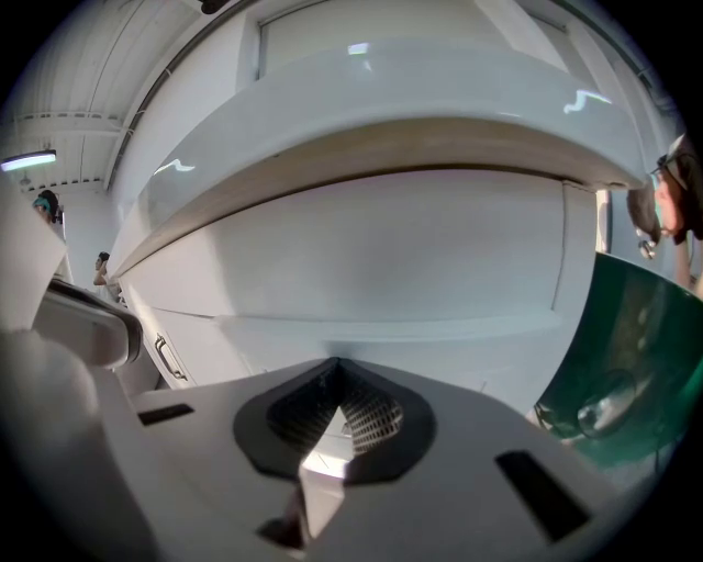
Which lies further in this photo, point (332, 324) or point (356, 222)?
point (332, 324)

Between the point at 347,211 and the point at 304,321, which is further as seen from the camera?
the point at 304,321

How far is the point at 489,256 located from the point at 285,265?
123 millimetres

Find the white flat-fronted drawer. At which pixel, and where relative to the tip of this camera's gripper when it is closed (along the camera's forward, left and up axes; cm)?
[386,258], offset (-1.7, -2.7, 6.6)

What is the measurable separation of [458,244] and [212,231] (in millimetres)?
172

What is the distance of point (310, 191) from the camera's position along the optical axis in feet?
0.283

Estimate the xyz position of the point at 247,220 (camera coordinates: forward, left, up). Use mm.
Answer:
(100, 69, 42)

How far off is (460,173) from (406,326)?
92 mm

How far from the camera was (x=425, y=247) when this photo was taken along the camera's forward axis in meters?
0.083

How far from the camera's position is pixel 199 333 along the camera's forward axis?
0.159 m

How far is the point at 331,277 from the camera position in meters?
0.100

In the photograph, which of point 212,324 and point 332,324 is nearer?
point 332,324

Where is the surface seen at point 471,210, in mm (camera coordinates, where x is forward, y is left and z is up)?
(71, -64, 37)

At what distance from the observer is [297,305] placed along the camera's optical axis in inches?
4.58

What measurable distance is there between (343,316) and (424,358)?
0.210ft

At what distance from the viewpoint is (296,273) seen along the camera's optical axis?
10.4 cm

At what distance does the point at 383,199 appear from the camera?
0.262ft

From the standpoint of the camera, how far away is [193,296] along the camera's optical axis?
141 millimetres
